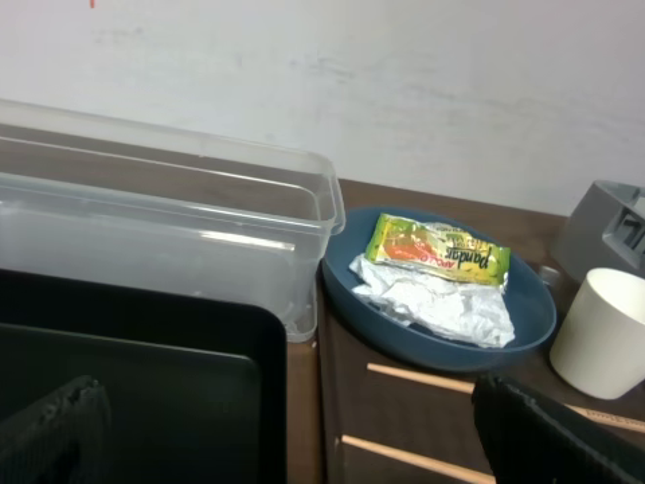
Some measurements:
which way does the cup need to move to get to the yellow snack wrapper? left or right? left
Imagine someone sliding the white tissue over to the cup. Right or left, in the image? right
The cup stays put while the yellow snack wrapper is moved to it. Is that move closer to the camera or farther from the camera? closer
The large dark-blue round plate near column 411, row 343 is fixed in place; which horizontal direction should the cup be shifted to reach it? left
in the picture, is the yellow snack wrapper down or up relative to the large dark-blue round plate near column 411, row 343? up
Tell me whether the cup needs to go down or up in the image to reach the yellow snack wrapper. up
